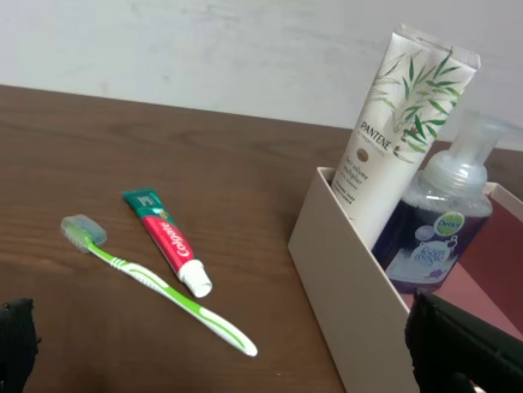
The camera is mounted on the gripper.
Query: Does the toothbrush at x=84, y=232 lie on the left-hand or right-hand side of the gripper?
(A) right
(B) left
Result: B
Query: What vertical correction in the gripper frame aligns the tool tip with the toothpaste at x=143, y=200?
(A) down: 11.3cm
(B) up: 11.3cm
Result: A
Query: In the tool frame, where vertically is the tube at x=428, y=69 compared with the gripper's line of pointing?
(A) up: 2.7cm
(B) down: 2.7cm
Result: A
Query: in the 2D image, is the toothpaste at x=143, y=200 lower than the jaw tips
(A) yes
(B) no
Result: B
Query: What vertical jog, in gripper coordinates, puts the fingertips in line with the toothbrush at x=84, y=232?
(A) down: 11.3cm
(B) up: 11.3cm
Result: A
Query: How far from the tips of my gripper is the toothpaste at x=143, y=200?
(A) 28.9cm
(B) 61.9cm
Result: A
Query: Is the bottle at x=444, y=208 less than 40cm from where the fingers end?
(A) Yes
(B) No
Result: A
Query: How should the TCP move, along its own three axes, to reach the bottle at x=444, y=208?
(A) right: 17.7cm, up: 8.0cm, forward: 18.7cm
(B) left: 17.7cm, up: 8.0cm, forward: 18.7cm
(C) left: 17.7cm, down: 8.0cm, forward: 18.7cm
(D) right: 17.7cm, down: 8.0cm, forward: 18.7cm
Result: D
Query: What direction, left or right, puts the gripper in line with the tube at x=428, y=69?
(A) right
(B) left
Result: A
